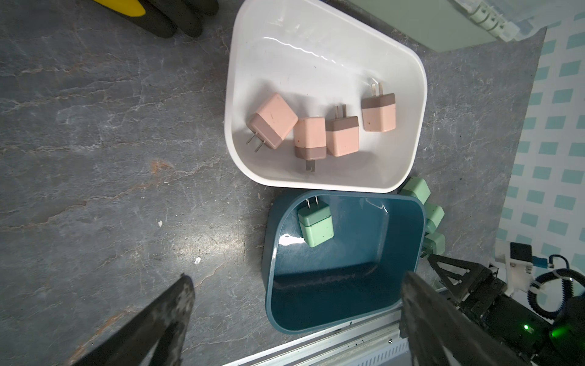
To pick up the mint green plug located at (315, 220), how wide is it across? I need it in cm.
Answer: 4.4 centimetres.
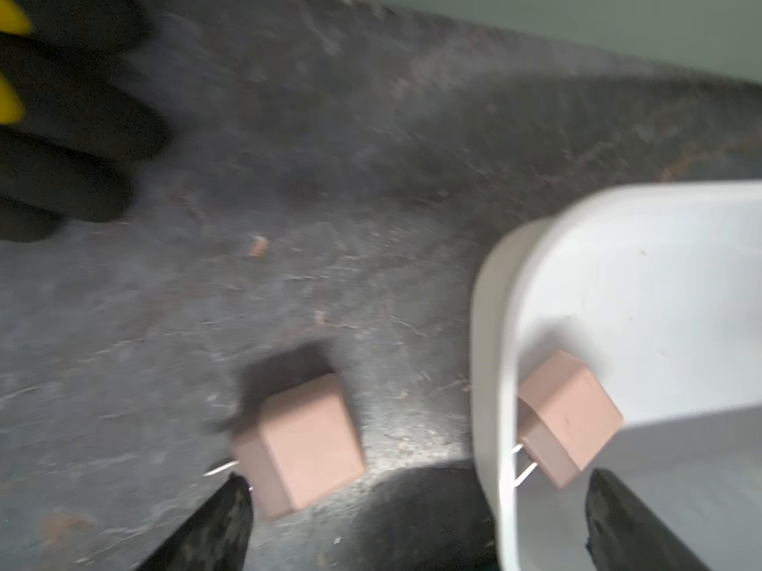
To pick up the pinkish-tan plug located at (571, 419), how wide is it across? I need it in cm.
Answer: 4.4 centimetres.
